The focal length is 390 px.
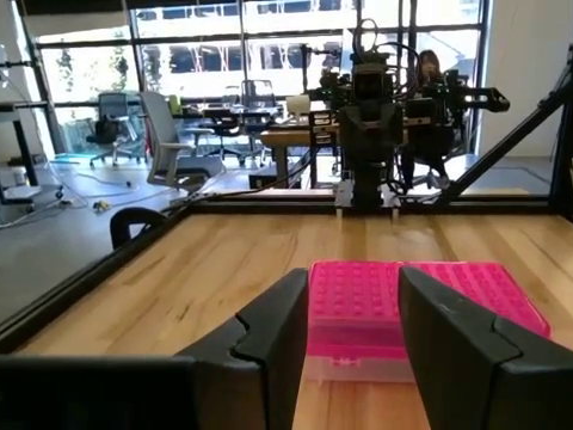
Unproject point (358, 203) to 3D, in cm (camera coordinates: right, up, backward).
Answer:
(14.3, 2.2, -75.2)

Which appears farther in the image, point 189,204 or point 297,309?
point 189,204

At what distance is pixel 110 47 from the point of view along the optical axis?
457.6 centimetres

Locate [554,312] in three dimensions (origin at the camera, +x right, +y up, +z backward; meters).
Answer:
(0.298, -0.108, -0.402)

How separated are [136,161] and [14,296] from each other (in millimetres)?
2940

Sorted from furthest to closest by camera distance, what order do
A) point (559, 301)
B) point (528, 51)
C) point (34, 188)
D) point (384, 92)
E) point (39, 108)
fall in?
point (39, 108), point (34, 188), point (528, 51), point (384, 92), point (559, 301)

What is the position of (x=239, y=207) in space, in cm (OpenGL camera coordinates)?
(-9.6, 1.6, -81.3)

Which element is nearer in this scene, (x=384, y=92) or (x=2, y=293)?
(x=384, y=92)

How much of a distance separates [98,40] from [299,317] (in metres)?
5.358

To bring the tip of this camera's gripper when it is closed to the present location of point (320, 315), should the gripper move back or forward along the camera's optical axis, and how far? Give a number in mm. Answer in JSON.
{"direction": "forward", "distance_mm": 215}

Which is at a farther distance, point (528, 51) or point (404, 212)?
point (528, 51)

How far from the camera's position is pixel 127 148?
193.94 inches

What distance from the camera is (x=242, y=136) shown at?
392.8 cm

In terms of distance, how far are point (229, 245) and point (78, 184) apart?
4.439 meters

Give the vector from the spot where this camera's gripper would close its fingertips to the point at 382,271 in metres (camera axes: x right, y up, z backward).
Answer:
(0.080, -0.038, -0.283)

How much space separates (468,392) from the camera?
64 mm

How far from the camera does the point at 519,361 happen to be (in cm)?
5.4

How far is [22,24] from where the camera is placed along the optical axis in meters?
4.602

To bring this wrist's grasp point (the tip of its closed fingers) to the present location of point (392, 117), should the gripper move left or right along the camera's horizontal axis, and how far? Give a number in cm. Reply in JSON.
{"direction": "right", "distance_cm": 12.8}

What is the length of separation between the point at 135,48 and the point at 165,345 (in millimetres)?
4858

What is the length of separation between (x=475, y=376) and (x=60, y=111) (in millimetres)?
5644

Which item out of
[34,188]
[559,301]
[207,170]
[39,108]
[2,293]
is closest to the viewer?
[559,301]

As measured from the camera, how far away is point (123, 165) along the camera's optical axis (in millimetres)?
5089

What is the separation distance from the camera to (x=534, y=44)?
3704 millimetres

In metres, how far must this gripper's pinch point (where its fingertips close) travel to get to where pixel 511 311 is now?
0.270

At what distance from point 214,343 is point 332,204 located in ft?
2.370

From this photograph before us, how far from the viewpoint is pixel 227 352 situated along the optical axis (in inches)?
2.43
